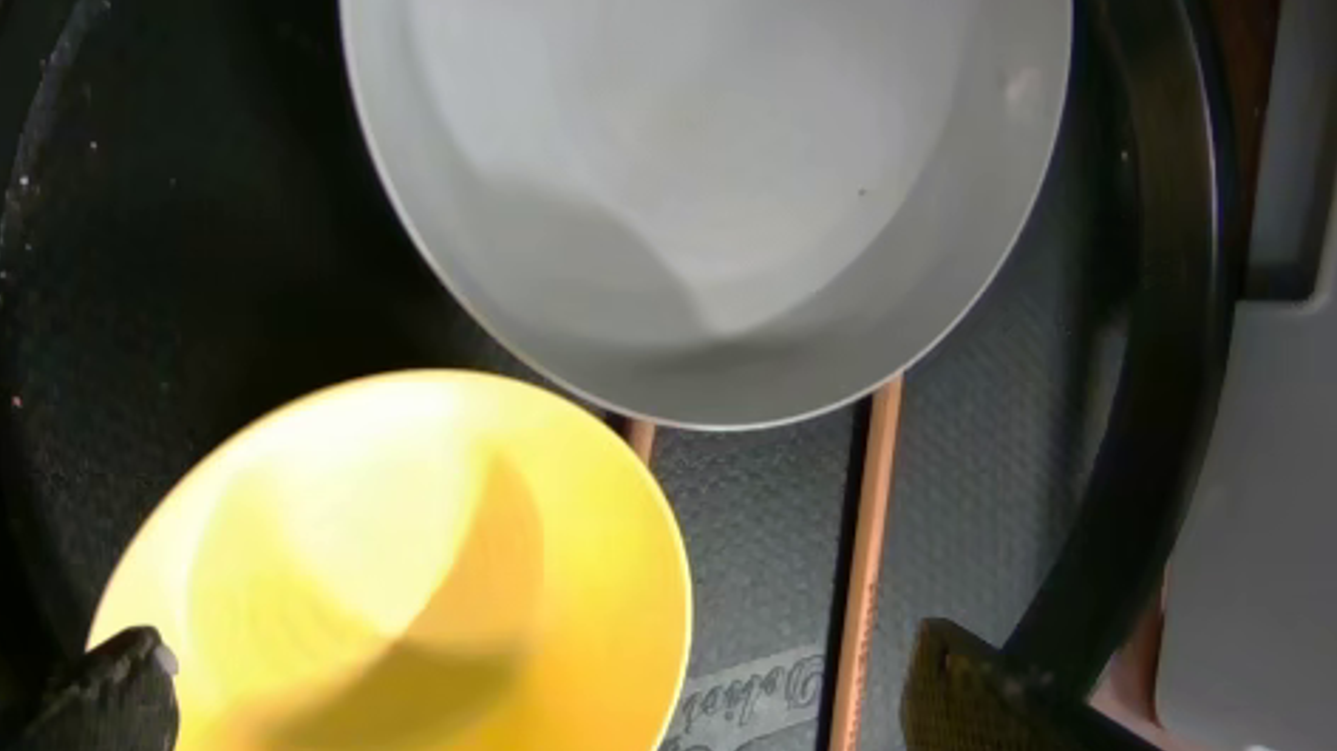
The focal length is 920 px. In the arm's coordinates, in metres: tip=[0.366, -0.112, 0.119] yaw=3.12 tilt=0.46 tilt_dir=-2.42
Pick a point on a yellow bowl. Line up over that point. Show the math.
Yellow bowl: pixel (403, 573)
Spot straight below the gripper: (362, 435)
Offset right in the picture ≈ 0.011 m
Offset up in the picture ≈ -0.037 m
Picture right, in the arm's axes = (cos(yaw), sin(yaw)) = (cos(3.12), sin(3.12)) = (-1.000, 0.022)
Picture up, in the arm's axes = (-sin(yaw), cos(yaw)) = (-0.022, -1.000)
Move = offset right * picture right + offset up * picture up = 0.011 * (-1.000, 0.022) + (-0.037) * (-0.022, -1.000) = (-0.010, 0.037) m
Goal = tip + move = (0.366, -0.112) + (-0.010, 0.037) = (0.356, -0.075) m
Distance to move = sqrt((-0.010)^2 + 0.037^2) = 0.038 m
Lined up before the move (within 0.02 m)? 0.038 >= 0.02, so no
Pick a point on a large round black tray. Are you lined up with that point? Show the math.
Large round black tray: pixel (151, 273)
Spot straight below the gripper: (362, 435)
Offset right in the picture ≈ -0.042 m
Offset up in the picture ≈ 0.035 m
Picture right, in the arm's axes = (cos(yaw), sin(yaw)) = (cos(3.12), sin(3.12)) = (-1.000, 0.022)
Picture up, in the arm's axes = (-sin(yaw), cos(yaw)) = (-0.022, -1.000)
Move = offset right * picture right + offset up * picture up = -0.042 * (-1.000, 0.022) + 0.035 * (-0.022, -1.000) = (0.041, -0.036) m
Goal = tip + move = (0.366, -0.112) + (0.041, -0.036) = (0.407, -0.148) m
Distance to move = sqrt(0.041^2 + (-0.036)^2) = 0.055 m
Lined up (within 0.02 m)? 0.055 >= 0.02, so no
